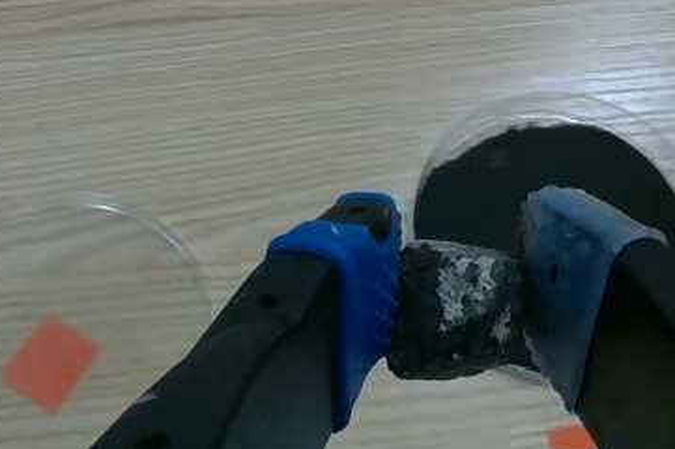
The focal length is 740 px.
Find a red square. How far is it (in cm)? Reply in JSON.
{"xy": [17, 367], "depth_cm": 20.3}
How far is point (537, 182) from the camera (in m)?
0.228
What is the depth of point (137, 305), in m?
0.211
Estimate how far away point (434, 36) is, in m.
0.250
